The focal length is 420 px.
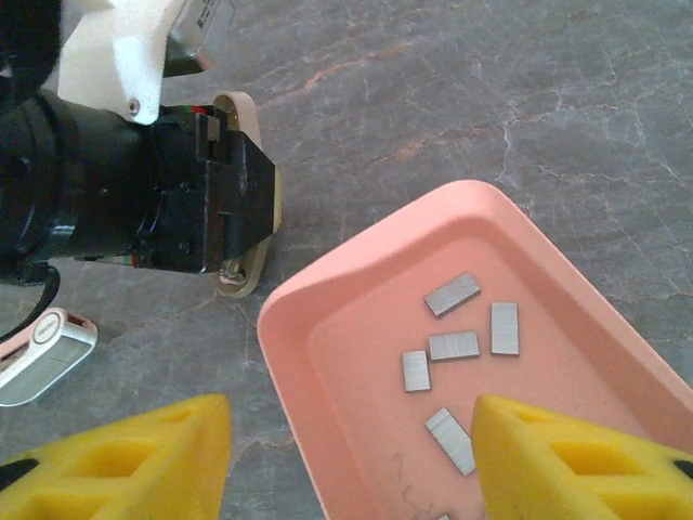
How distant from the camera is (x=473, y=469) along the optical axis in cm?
18.1

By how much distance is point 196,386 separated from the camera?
243 millimetres

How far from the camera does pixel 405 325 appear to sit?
22.1 centimetres

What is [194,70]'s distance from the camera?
0.184 meters

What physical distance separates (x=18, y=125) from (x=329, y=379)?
0.166 metres

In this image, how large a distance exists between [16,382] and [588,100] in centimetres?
38.8

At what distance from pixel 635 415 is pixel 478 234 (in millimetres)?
106

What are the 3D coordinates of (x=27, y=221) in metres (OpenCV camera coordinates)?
(-0.095, -0.010, 0.124)

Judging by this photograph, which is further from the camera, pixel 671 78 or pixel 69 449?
pixel 671 78

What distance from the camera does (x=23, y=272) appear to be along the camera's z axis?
0.137m

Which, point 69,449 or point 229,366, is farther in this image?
point 229,366

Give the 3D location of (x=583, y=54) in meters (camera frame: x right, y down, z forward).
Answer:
(0.148, -0.129, 0.268)

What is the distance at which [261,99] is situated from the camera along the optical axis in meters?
0.342

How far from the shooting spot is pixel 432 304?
0.217 metres

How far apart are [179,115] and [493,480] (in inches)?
6.16

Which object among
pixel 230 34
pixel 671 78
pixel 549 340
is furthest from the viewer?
pixel 230 34

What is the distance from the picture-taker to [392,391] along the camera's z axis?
0.685 ft

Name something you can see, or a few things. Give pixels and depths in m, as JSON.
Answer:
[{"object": "stapler", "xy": [246, 274], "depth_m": 0.252}, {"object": "salmon-pink tray", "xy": [315, 359], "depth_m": 0.228}]
